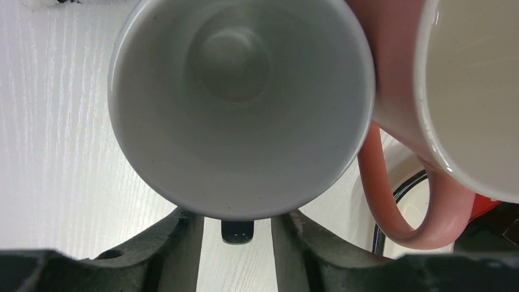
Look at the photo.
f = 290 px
If air were blown at the handle at (439, 230) from the outside inward toward the photo's middle, which way would the handle at (439, 230) be pushed, right or left? Left.
Counting pixel columns from the left edge, does the salmon-pink ceramic mug at (445, 41) come after the middle column? Yes.
A robot reported the handle at (439, 230) as the less distant object compared with the salmon-pink ceramic mug at (445, 41). Was that report accurate? Yes.
From the camera's view, which way, right or left, would the salmon-pink ceramic mug at (445, 41) need to slide to meet the gripper? Left.
Which side should I shove the handle at (439, 230) from, right or left, so it slides out of the frame across the closer side edge? Left.
